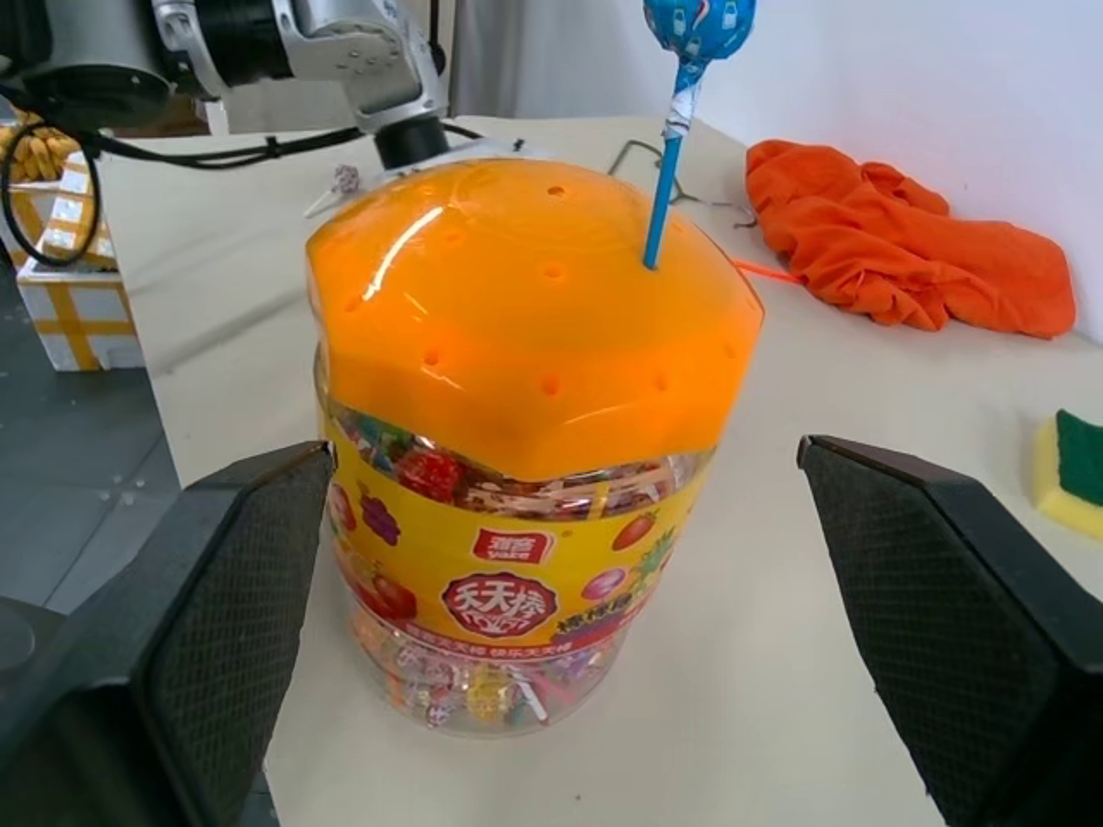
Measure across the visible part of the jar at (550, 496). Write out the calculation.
Physical size ≈ 21.3 cm
Edge pixels: (525, 158), (567, 712)
Size in pixels = √((567 − 525)² + (712 − 158)²) = 556 px
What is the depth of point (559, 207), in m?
0.19
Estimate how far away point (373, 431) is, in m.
0.18
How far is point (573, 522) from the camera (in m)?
0.18
